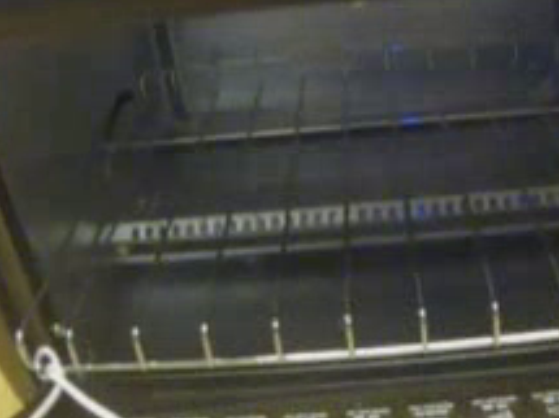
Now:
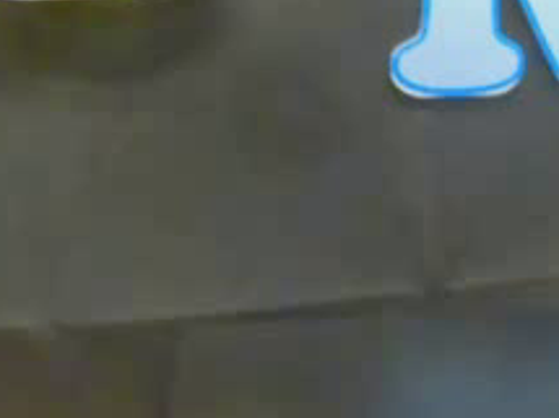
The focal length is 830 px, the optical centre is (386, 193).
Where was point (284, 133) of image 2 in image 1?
out of view
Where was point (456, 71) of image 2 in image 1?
out of view
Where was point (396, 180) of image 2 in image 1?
out of view
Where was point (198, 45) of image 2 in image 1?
out of view
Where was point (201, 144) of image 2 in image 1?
out of view
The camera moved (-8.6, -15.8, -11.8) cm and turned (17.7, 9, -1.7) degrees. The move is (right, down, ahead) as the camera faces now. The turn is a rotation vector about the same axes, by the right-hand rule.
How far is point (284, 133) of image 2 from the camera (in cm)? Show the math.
Match in image 1: out of view, so can't triangulate
Estimated depth ≈ 66.2 cm
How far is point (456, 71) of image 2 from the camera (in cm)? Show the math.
Match in image 1: out of view, so can't triangulate
Estimated depth ≈ 69.9 cm
